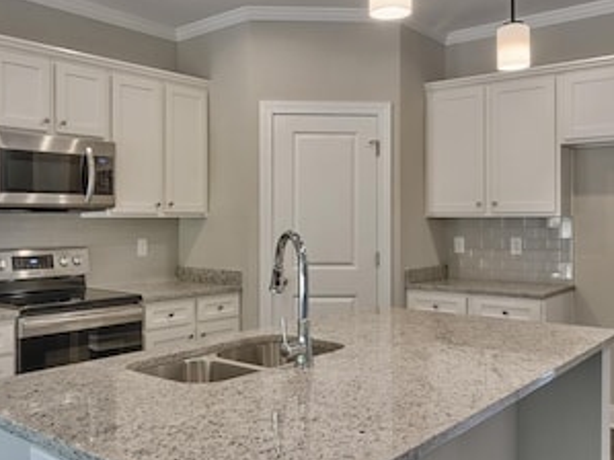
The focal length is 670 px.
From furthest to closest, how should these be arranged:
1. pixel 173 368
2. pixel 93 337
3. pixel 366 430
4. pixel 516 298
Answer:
pixel 516 298 > pixel 93 337 > pixel 173 368 > pixel 366 430

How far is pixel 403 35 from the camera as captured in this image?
4.47m

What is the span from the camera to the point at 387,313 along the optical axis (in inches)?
118

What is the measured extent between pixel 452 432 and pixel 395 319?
4.39ft

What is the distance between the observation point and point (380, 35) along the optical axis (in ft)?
14.5

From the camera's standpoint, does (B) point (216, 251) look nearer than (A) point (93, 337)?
No

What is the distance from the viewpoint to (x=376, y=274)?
14.6ft

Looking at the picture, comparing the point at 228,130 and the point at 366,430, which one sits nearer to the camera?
the point at 366,430

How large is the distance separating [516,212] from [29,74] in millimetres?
3069

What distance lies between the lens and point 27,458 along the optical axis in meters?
1.58

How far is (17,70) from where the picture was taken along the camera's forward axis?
11.2 ft

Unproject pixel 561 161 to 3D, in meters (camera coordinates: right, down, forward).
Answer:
(1.59, -0.44, 4.27)

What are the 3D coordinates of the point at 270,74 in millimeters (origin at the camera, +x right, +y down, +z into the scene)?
(-248, -1024, 4354)

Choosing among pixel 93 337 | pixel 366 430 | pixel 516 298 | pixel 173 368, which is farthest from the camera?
pixel 516 298

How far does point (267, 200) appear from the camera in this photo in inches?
171

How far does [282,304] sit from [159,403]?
2.71 m

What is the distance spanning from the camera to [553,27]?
4524 mm

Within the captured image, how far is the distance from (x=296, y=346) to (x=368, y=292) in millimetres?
2376

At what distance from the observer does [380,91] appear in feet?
14.6

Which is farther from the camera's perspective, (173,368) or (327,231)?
(327,231)

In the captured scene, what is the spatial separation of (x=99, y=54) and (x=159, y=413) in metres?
3.27

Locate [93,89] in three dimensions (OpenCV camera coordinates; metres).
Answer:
(-1.25, -0.82, 3.80)

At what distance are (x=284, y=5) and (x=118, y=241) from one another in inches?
73.7
